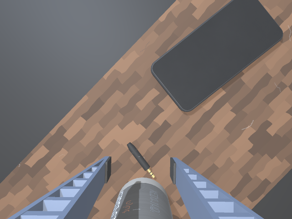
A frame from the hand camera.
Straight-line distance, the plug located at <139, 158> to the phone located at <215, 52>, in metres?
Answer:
Around 0.162m
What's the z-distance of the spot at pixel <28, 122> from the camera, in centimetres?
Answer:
Around 20.7cm
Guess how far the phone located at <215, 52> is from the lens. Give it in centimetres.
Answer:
Around 19.5cm
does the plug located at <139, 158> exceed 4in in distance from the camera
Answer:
Yes
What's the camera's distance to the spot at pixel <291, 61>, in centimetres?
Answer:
Around 20.2cm
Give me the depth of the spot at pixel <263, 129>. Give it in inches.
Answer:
Around 8.0in
